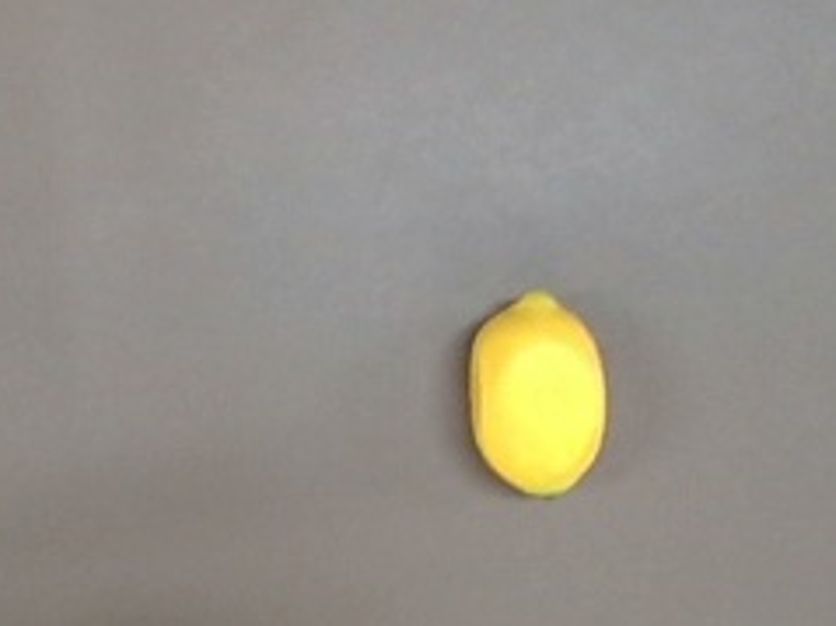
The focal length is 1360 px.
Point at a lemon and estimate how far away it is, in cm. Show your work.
Location: (540, 375)
Endpoints: (536, 292), (536, 494)
Size in pixels = 494 - 292 = 202 px
Real size ≈ 9.1 cm
Depth = focal length × real size / size in pixels = 1360 × 9.1 / 202 = 61.3 cm
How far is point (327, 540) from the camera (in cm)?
64.7
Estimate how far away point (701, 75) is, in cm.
63.6
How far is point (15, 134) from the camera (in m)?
0.643
